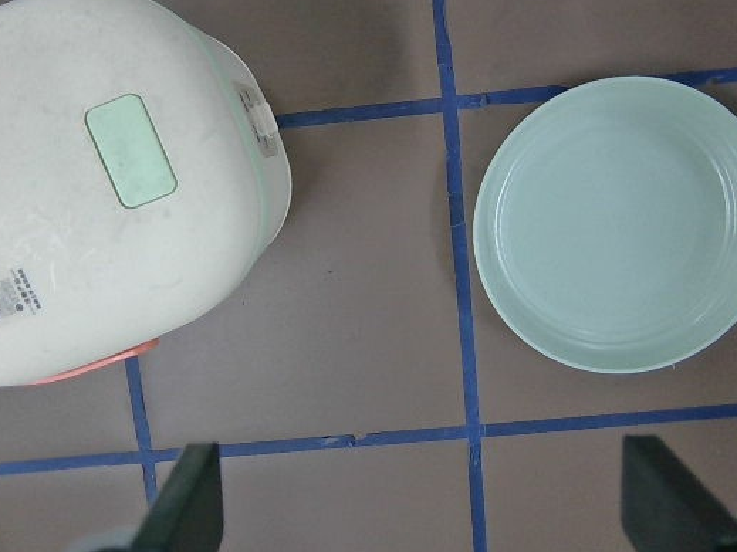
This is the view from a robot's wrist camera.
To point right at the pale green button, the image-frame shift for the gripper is up.
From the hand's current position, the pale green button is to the left.
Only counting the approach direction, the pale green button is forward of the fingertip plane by 12.5 cm.
